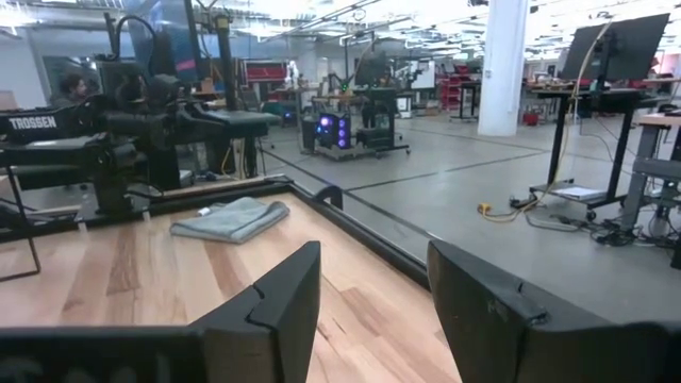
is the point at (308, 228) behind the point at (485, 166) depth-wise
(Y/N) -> N
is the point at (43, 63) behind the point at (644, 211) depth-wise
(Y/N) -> Y
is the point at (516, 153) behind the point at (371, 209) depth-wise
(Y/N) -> Y
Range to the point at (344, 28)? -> 5.37m
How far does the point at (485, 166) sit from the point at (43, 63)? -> 5.56m
